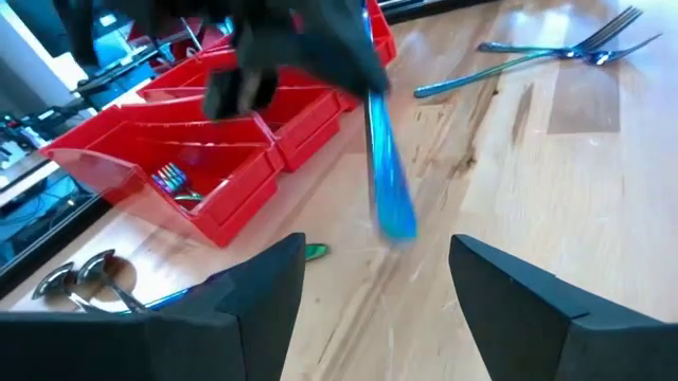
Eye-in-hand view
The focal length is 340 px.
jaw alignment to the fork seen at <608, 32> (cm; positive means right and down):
(25, -9)
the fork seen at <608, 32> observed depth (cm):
34
